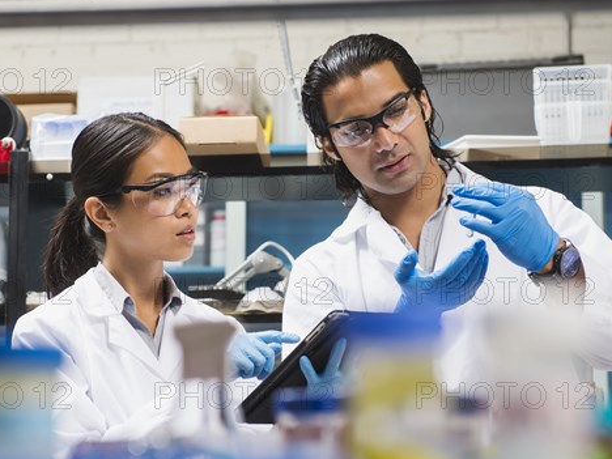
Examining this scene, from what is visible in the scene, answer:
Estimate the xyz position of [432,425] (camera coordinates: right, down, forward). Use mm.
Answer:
(68, 105, 462)

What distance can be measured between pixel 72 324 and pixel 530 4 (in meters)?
3.17

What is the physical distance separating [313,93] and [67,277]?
68 cm

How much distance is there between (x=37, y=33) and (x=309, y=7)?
1.41 metres

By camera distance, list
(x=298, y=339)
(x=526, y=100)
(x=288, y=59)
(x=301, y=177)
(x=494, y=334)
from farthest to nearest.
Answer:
(x=288, y=59)
(x=526, y=100)
(x=301, y=177)
(x=298, y=339)
(x=494, y=334)

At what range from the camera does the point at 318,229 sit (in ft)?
11.8

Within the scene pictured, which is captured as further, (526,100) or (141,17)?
(141,17)

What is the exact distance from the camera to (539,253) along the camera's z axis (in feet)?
4.36

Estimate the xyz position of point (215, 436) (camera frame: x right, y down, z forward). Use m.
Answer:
(-0.05, 0.12, 0.51)

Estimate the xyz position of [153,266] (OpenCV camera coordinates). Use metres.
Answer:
(-0.30, 0.07, 1.72)

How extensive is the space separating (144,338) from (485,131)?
2030mm

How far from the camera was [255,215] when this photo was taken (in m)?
3.60

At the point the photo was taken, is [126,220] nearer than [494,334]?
No

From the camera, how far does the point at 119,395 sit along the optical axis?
1.54 metres

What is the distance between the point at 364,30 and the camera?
4.32 metres

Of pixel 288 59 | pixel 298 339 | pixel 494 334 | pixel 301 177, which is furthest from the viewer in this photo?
pixel 288 59

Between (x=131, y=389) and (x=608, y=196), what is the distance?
97.1 inches

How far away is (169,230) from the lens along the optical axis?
162 centimetres

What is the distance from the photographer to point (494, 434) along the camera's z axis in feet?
1.52

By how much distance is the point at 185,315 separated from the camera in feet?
5.67

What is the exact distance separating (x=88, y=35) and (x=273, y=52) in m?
0.96

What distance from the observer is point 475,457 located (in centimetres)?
46

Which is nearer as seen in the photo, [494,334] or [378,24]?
[494,334]
